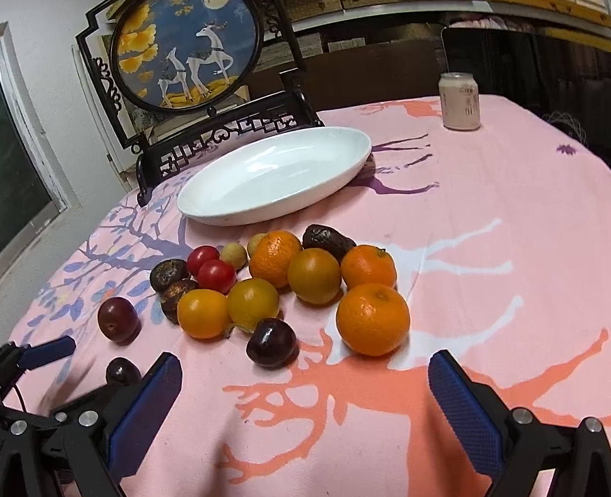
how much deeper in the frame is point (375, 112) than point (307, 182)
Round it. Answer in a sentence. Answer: Taking point (307, 182) as the reference, point (375, 112) is farther away by 21 centimeters.
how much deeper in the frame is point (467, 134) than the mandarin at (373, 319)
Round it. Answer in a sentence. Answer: Taking the mandarin at (373, 319) as the reference, point (467, 134) is farther away by 23 centimeters.
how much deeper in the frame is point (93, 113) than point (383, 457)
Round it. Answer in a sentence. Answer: Taking point (383, 457) as the reference, point (93, 113) is farther away by 99 centimeters.
